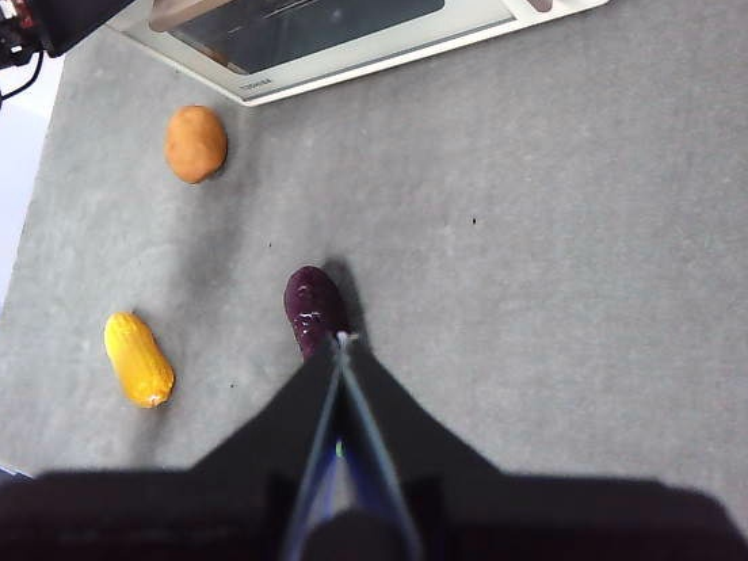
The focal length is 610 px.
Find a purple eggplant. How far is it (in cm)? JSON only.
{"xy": [313, 306], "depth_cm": 48.6}
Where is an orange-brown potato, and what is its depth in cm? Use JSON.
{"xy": [195, 142], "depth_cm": 62.8}
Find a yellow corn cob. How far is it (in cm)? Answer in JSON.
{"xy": [138, 361], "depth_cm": 60.9}
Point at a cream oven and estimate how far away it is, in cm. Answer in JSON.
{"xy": [348, 7], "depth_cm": 44.6}
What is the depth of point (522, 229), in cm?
43.1
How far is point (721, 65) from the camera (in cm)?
37.9
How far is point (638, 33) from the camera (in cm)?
41.8
